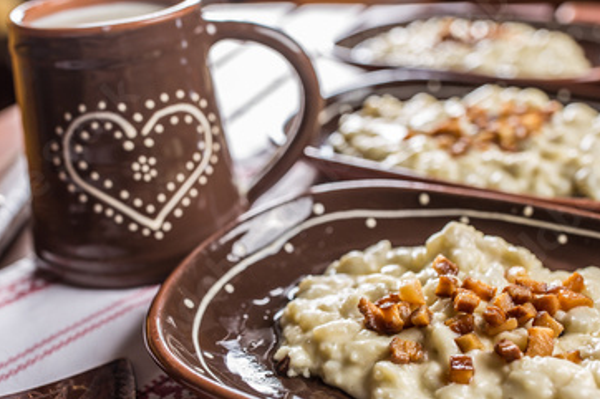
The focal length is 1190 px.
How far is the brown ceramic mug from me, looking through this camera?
I'd estimate 20.1 inches.

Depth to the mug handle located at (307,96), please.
About 21.5 inches from the camera.

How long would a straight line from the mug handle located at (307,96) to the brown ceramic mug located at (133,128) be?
Straight line: 3.4 inches.

